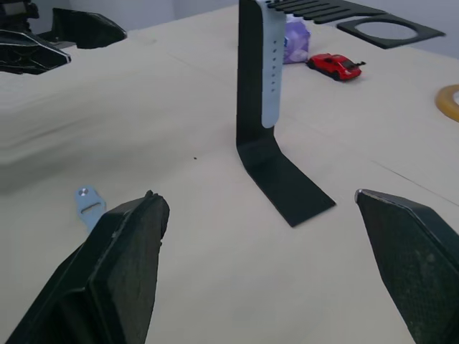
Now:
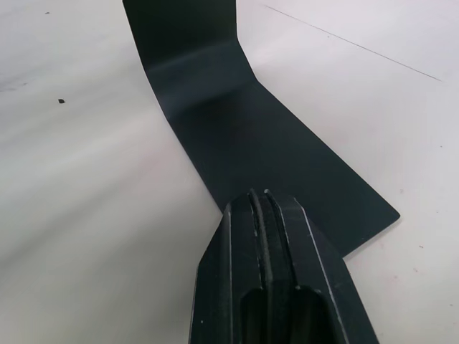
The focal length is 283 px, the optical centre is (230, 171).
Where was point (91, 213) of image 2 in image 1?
[217, 200]
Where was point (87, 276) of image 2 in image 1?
[222, 218]
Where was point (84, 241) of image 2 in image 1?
[217, 208]
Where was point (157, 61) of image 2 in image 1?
[239, 144]
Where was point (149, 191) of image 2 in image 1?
[239, 193]
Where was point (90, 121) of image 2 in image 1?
[207, 166]
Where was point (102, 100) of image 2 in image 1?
[210, 158]
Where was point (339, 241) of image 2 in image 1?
[311, 210]
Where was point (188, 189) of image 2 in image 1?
[254, 193]
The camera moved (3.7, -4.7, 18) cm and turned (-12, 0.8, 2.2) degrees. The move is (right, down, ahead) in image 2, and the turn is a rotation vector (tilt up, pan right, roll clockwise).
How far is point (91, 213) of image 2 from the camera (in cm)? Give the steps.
Match in image 1: (217, 200)
Lens distortion: small
Corrected for the turn = (217, 200) rotated by (12, -0.8, -2.2) degrees = (213, 141)
Shift in x = 213 − 91 = 122 px
Pixels from centre = 213 − 230 = -17 px
Depth = (focal length × move right − pixels from centre × move ahead) / shift = (283 × 3.7 − (-17) × 18) / 122 = (1047.1 − (-306)) / 122 = 1353.1 / 122 = 11.1 cm
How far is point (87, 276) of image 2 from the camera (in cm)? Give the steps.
Match in image 1: (222, 218)
Lens distortion: small
Corrected for the turn = (222, 218) rotated by (12, -0.8, -2.2) degrees = (219, 159)
Shift in x = 219 − 87 = 132 px
Pixels from centre = 219 − 230 = -11 px
Depth = (focal length × move right − pixels from centre × move ahead) / shift = (283 × 3.7 − (-11) × 18) / 132 = (1047.1 − (-198)) / 132 = 1245.1 / 132 = 9.4 cm
